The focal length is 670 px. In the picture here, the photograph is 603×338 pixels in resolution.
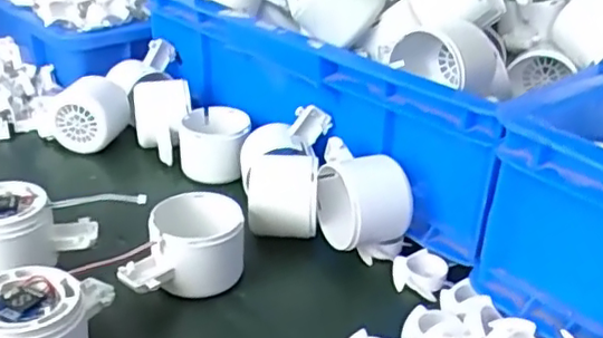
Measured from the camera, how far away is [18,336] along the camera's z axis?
322 mm

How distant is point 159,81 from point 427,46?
254mm

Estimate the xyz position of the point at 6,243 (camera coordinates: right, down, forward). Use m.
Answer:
(-0.177, 0.045, 0.401)

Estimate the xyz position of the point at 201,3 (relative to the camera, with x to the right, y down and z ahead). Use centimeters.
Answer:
(-8.7, -14.4, 58.3)

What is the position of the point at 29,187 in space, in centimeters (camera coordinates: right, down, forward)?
(-17.5, 1.2, 43.2)

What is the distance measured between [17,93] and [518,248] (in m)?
0.49

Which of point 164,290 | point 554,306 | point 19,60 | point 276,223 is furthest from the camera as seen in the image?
point 19,60

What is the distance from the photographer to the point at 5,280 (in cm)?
35.0

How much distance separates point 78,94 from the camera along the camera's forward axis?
561mm

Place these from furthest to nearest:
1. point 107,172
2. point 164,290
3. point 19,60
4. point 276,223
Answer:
1. point 19,60
2. point 107,172
3. point 276,223
4. point 164,290

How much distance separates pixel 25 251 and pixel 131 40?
0.968 ft

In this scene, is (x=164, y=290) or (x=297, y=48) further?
(x=297, y=48)

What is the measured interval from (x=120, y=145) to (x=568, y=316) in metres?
0.41

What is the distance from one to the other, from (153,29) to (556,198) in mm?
432

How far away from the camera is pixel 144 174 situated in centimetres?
57.5

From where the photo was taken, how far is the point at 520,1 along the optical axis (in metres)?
0.52

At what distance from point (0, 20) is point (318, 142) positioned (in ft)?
1.40

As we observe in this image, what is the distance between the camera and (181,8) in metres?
0.61

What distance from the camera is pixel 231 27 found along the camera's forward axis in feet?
1.86

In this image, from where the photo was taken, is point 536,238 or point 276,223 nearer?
point 536,238

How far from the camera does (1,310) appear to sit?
0.34 m

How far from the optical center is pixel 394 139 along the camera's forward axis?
0.48 m
